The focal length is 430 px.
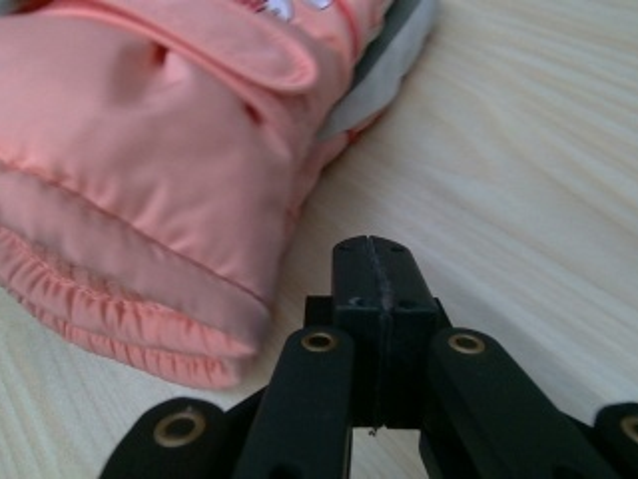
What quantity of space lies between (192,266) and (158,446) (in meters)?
0.045

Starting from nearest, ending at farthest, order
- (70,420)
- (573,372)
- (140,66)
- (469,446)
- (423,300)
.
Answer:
(469,446)
(423,300)
(140,66)
(573,372)
(70,420)

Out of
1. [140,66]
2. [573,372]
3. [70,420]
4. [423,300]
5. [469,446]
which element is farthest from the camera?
[70,420]

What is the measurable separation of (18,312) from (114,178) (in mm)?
103

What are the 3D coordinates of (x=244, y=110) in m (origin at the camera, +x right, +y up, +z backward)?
(-0.019, 0.032, -0.109)

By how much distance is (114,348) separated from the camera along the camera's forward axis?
148mm

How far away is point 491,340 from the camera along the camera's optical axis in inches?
2.82

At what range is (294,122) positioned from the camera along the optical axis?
11.5 centimetres

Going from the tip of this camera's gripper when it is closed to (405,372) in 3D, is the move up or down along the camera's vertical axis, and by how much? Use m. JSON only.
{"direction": "down", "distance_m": 0.017}

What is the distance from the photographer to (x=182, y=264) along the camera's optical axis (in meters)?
0.091

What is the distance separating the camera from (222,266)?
0.307 feet

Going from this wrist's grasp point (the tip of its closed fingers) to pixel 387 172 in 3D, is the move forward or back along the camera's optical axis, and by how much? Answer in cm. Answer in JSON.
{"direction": "forward", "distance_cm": 5.4}

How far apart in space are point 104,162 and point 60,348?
90mm

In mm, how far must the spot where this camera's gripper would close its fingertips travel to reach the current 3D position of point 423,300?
36

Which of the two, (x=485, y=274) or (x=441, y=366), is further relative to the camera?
(x=485, y=274)

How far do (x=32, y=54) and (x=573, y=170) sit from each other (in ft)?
0.565

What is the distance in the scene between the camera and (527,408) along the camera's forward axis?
55 millimetres

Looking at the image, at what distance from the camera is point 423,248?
0.492 feet

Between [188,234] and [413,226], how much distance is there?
0.083m

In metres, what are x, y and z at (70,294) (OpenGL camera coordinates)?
(-0.080, -0.018, -0.140)

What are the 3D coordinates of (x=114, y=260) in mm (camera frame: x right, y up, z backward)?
(-43, -4, -91)

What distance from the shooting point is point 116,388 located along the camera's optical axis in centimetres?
15.0

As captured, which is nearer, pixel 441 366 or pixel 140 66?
pixel 441 366

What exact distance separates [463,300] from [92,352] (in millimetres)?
129

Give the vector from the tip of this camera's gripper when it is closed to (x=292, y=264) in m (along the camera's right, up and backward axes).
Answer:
(-0.020, -0.003, -0.045)

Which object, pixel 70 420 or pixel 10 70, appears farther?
pixel 70 420

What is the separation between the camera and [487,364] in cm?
6.5
